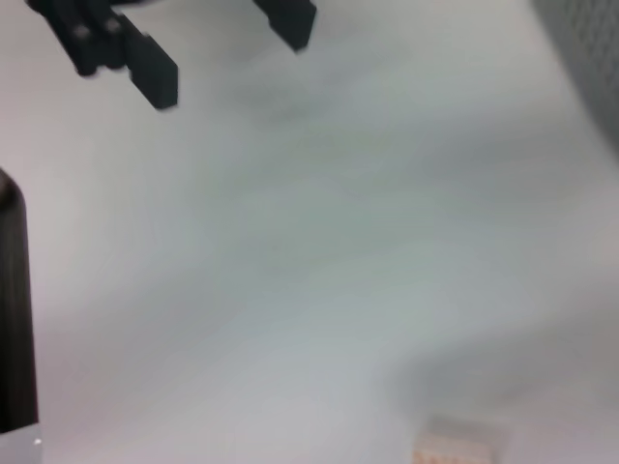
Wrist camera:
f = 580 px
1. Tell me how far into the scene pixel (166, 188) sits, measured from the camera.
33.8 cm
2. Would the pale cream block be farther from the viewpoint than pixel (472, 256)? Answer "n/a" if you can't see it.
no
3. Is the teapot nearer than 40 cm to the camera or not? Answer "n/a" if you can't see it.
n/a
